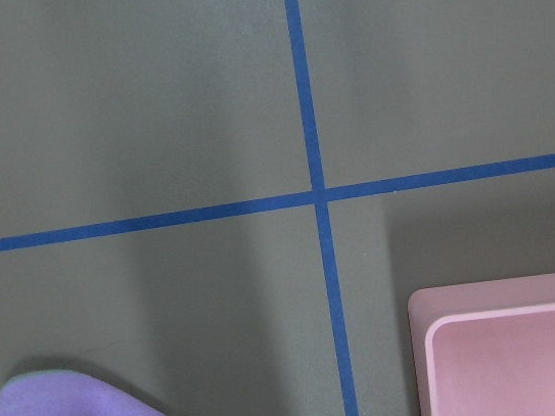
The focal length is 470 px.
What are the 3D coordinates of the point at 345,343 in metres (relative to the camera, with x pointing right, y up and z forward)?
(0.053, -0.105, 0.365)

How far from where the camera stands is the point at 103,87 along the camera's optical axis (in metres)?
0.370

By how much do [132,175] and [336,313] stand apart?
0.628 feet

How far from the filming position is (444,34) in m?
0.348

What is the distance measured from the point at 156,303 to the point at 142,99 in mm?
159

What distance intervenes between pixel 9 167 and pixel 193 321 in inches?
7.48

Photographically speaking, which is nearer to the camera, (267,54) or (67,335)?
(267,54)

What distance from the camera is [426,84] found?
0.351 m

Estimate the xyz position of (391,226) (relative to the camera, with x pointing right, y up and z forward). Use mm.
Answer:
(87, -14, 358)

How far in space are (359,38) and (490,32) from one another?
0.097 meters

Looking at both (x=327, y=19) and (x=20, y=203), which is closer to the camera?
(x=327, y=19)

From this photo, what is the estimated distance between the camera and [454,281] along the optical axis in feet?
1.170

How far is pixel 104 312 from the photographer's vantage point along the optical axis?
38.0 cm

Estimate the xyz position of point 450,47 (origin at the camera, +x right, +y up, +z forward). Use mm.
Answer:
(129, 120, 348)

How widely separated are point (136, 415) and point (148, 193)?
0.553 feet

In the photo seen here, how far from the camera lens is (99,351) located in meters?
0.382

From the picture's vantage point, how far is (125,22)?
14.42 inches

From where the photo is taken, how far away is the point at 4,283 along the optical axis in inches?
15.15

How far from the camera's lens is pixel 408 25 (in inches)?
13.76

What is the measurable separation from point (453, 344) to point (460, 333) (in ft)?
0.033
